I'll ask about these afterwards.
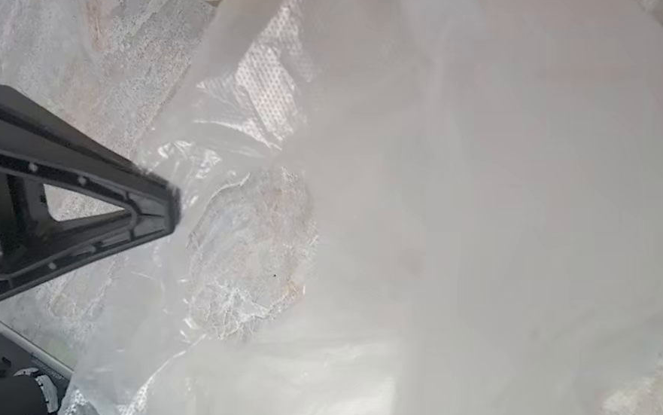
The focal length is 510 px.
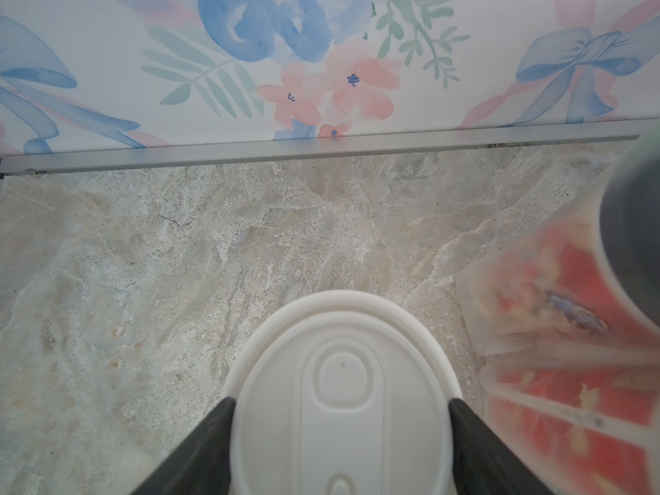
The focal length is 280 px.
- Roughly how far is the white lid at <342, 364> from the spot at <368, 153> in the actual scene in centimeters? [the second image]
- 27.3 cm
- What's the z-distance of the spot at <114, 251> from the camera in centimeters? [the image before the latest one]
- 18.7 cm
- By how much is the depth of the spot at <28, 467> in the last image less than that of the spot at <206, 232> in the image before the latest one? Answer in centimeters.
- 16.0 cm
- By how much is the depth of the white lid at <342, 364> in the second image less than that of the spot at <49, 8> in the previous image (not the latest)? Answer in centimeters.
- 42.2 cm
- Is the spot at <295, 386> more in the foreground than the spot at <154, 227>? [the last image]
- Yep
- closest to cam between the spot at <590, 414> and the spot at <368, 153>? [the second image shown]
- The spot at <590, 414>
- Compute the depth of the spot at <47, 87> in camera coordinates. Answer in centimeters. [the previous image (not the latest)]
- 50.6 cm
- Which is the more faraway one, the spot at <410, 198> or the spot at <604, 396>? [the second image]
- The spot at <410, 198>
